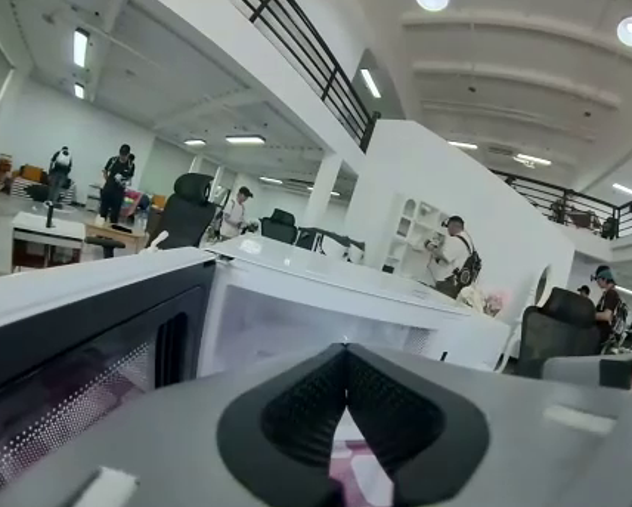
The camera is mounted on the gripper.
Prompt: What is the distance between the camera and point 405,216 in m? Leave out the unit.
Response: 3.00

Prompt: What's the distance to point 402,206 from the camera position in m? Leave out the unit.
Response: 3.04

Prompt: Taking depth into account, what's the distance between point 468,315 and point 405,216 in m? Leave out the unit.
Response: 2.99

